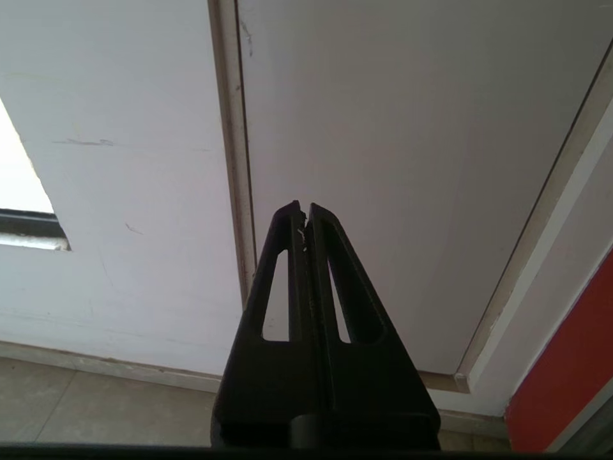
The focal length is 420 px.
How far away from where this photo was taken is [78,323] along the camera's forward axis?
1.09 metres

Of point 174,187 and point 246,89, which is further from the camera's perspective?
point 174,187

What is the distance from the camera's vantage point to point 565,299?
0.82 m

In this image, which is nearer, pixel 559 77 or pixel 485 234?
pixel 559 77

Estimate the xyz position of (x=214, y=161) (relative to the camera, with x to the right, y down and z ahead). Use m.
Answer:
(-0.165, -0.121, 0.729)

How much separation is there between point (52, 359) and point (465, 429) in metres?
1.22

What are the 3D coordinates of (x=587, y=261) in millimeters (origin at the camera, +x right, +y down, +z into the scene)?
(474, 54, 758)

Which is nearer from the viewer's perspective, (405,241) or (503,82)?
(503,82)

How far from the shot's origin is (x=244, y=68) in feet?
2.14

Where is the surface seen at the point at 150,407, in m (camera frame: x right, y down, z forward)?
(-0.452, 0.512, 1.164)

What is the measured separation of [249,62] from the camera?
0.65 metres

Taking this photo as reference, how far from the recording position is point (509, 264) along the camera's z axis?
2.744 ft

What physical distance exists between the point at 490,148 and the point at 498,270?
27.2 centimetres

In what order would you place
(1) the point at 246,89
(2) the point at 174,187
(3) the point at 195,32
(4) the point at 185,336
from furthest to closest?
(4) the point at 185,336 → (2) the point at 174,187 → (1) the point at 246,89 → (3) the point at 195,32

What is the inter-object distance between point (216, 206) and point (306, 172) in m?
0.18

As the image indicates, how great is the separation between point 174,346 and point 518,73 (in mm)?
980

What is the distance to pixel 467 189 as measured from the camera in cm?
74.5

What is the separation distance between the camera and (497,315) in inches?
36.02

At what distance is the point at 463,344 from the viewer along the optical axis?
1000mm

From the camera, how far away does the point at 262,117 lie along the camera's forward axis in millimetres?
701

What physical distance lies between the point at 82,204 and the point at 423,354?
85.4 cm

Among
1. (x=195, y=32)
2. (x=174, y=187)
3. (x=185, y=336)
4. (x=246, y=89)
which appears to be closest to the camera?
(x=195, y=32)

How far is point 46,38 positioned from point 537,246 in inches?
35.05
